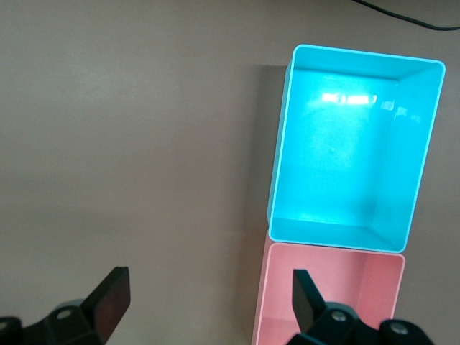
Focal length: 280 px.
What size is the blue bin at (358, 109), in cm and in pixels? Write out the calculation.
Actual size ≈ 32.4 cm
Opposite edges: (341, 247), (368, 52)
Size in pixels = sqrt((368 - 341)^2 + (247 - 52)^2) = 197 px
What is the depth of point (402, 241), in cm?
47.9
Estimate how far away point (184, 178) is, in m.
0.559
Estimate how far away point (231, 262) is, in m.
0.590
